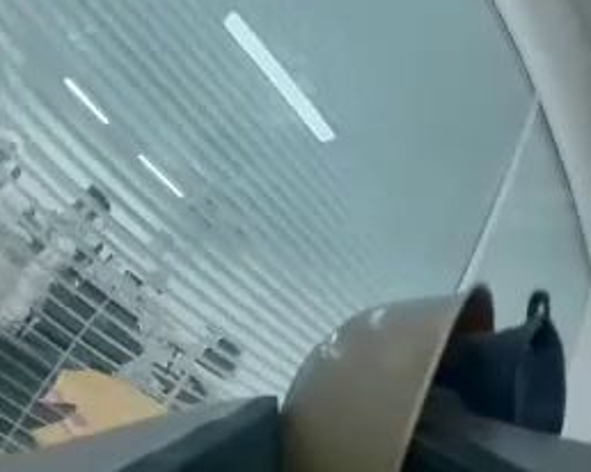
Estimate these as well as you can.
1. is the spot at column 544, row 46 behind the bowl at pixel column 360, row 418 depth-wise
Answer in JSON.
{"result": true}
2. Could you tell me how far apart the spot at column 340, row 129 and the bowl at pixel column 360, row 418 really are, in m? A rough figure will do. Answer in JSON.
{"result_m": 0.52}
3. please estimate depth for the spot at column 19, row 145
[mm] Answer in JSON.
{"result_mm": 330}
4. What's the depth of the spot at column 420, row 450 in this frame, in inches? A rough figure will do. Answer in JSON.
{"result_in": 3}
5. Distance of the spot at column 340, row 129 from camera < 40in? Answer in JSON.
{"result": true}
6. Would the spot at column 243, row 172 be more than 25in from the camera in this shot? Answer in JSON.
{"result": false}
